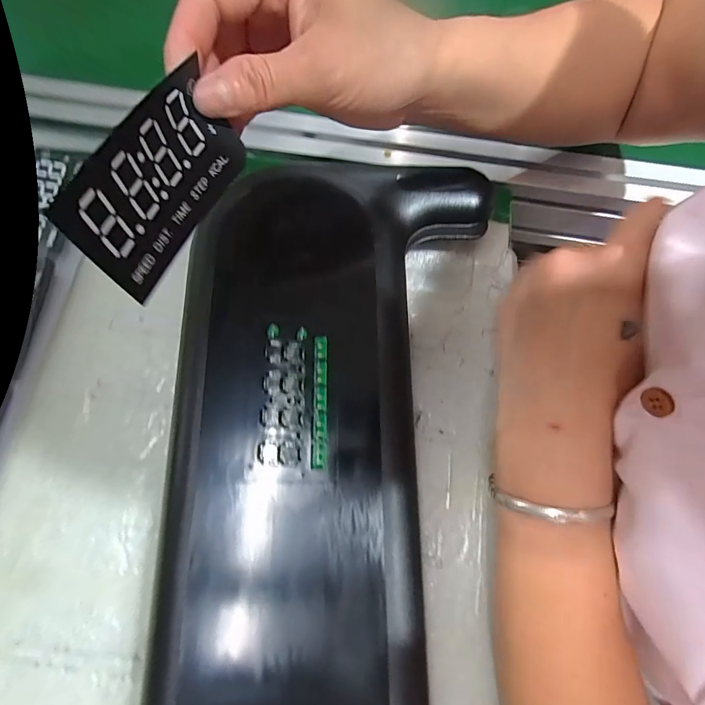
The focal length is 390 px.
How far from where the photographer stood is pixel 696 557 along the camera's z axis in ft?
0.434

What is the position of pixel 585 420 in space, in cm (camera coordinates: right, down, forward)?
(10.1, 2.9, 17.0)

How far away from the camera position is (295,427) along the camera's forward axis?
0.716 ft

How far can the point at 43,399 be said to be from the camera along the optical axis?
26.3 cm

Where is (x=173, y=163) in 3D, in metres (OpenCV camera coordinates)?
(-0.074, -0.078, 0.162)

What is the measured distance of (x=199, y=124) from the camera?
170 millimetres

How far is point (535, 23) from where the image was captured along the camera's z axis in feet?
0.736

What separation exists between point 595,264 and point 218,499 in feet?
0.708

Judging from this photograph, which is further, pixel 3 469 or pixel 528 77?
pixel 3 469

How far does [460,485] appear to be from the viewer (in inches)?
10.11

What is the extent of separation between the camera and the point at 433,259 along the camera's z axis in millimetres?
301

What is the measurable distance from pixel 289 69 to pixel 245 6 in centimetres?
3.0

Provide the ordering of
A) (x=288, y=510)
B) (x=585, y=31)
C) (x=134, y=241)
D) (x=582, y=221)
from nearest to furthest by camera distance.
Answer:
(x=134, y=241)
(x=288, y=510)
(x=585, y=31)
(x=582, y=221)

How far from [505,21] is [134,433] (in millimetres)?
332

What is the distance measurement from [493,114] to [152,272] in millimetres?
213

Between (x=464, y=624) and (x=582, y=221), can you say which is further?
(x=582, y=221)

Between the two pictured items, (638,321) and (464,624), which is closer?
(638,321)

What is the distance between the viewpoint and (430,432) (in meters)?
0.263

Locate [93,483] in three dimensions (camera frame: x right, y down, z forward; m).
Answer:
(-0.167, 0.084, 0.253)

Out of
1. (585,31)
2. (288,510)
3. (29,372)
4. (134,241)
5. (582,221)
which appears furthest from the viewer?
(582,221)

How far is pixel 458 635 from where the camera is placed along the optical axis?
0.234 m

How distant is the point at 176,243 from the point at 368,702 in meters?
0.446

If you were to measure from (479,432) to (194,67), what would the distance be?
0.824 feet
